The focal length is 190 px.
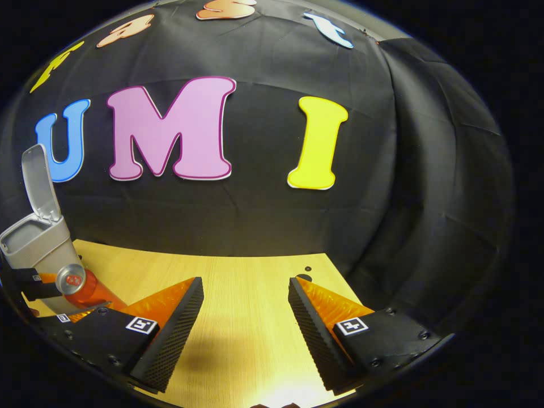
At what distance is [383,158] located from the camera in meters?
0.501

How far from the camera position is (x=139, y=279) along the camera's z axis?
1.242ft

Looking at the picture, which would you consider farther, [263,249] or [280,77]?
[263,249]

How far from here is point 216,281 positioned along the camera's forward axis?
450 millimetres

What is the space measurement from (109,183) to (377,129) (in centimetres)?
82.1

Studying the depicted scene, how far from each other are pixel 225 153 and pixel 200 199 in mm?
152

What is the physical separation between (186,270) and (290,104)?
0.601 m

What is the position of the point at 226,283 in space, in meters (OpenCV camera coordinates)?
(-0.121, 0.257, 0.455)

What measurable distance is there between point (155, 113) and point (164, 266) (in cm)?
50.8

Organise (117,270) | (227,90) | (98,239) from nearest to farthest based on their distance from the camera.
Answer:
(227,90), (117,270), (98,239)

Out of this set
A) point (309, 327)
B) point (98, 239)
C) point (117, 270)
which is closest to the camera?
point (309, 327)

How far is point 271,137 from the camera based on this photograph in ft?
1.311

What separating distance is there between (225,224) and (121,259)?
41.4cm

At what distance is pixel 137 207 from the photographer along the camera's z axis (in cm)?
40.0

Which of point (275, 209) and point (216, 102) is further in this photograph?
point (275, 209)

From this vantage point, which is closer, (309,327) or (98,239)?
(309,327)

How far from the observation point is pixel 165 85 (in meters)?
0.272

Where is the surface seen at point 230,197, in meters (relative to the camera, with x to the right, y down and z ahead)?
(-0.105, -0.019, 0.452)

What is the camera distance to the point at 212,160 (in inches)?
15.35

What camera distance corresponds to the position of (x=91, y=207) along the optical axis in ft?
1.145

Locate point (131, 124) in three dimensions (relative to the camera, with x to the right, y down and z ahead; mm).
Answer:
(-321, -225, 286)

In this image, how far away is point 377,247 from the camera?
23.12 inches

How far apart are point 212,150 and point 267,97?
19.7cm
